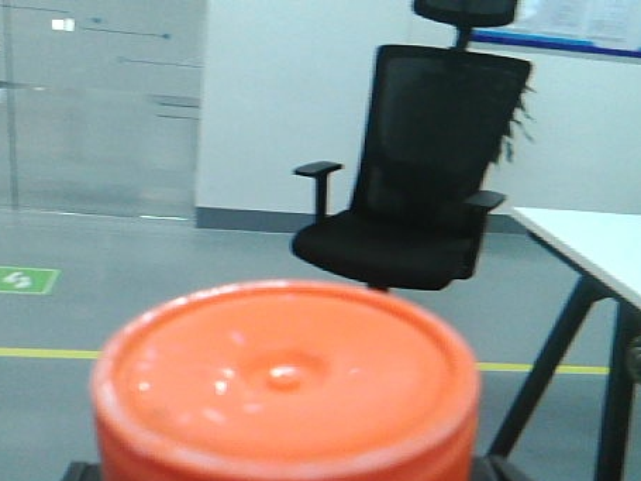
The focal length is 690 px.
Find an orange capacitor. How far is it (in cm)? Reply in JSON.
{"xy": [286, 452], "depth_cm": 7.1}
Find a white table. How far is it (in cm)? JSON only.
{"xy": [631, 239], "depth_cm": 140.1}
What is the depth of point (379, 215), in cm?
230.0
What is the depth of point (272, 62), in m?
3.313
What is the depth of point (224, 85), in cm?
332.9
